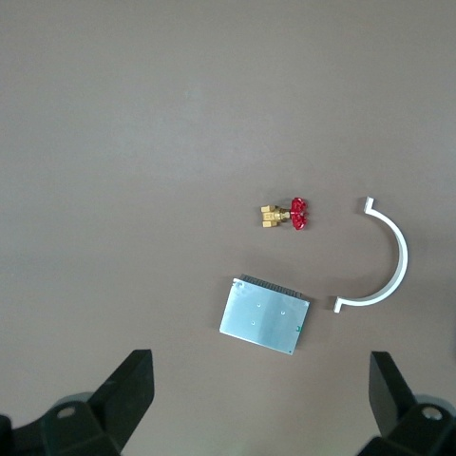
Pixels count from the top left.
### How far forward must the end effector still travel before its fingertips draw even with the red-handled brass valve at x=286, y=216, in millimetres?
436 millimetres

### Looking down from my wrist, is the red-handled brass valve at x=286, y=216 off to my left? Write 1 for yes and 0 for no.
0

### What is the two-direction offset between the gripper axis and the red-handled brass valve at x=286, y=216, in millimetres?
right by 13 millimetres, then up by 50 millimetres

